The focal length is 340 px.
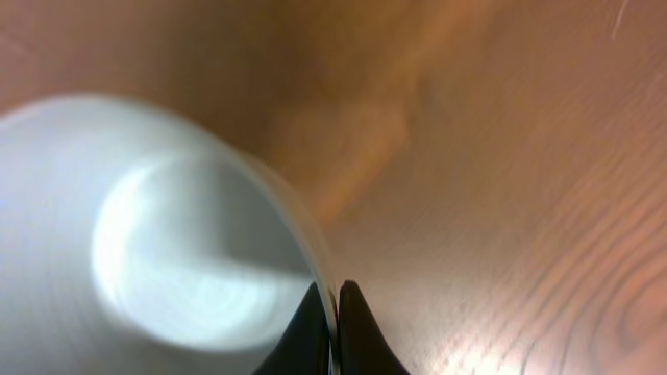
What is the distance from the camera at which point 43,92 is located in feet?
0.77

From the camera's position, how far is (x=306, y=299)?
0.276 ft

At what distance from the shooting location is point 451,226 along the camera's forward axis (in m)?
0.20

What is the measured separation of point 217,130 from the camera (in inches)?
8.52

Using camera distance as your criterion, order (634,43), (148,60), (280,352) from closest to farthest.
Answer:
(280,352)
(634,43)
(148,60)

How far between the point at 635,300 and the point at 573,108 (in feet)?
0.37

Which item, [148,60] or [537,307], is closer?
[537,307]

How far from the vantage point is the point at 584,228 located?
0.19m

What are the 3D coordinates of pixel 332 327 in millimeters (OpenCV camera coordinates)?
(1, 31, 73)

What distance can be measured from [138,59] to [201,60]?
0.149 feet

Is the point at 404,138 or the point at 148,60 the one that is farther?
the point at 148,60

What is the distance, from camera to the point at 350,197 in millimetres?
207

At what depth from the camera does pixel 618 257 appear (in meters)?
0.19

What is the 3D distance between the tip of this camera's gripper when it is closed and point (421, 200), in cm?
12.2

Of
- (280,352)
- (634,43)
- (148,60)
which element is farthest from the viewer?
(148,60)

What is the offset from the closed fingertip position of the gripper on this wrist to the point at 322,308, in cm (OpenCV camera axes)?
(-0.2, -0.6, -1.6)

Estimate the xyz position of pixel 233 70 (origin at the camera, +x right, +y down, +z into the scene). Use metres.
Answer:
(-0.061, -0.073, 0.213)

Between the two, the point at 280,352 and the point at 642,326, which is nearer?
the point at 280,352

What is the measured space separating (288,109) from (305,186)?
0.160ft

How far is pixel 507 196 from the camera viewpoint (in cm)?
19.4

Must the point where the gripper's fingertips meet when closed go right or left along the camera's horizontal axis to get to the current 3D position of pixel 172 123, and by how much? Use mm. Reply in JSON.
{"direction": "left", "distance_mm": 103}

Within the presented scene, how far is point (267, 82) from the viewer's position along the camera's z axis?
0.689ft

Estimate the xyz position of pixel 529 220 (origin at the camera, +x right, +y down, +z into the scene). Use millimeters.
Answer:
(114, 20, 193)

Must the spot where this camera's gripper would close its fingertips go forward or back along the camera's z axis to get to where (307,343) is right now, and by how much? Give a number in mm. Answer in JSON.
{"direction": "back", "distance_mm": 29}

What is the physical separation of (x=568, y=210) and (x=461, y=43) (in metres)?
0.11

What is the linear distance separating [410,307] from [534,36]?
17.1cm

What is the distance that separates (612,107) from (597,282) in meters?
0.10
